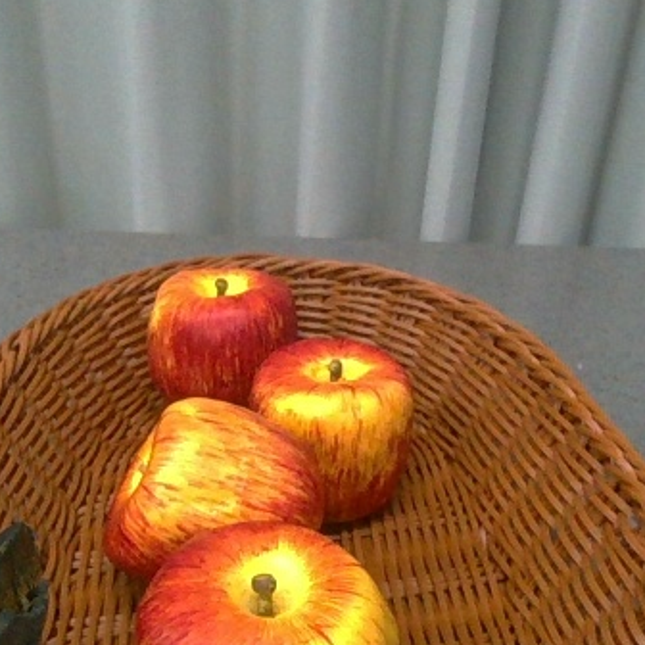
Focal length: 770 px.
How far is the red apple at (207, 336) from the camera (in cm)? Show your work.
Actual span ≈ 6.5 cm
Endpoints: (148, 336), (294, 336)
Span in the image = 294 − 148 = 146 px
Depth = focal length × actual span / span in the image = 770 × 6.5 / 146 = 34.3 cm
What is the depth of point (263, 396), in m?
0.293
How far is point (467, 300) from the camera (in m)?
0.370
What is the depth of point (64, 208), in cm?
67.4
